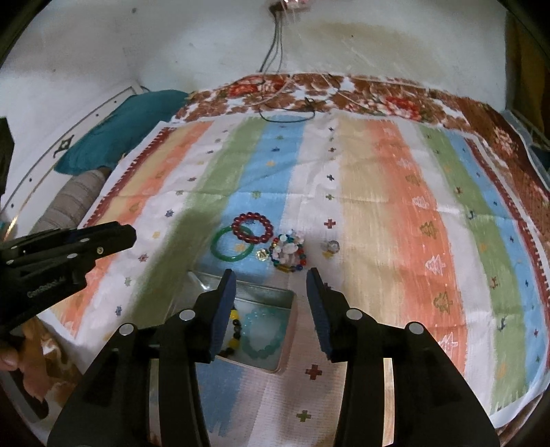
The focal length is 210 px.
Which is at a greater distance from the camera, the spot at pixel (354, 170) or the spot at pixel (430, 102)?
the spot at pixel (430, 102)
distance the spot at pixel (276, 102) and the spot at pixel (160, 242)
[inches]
approx. 26.0 inches
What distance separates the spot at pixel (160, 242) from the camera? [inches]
approx. 14.6 inches
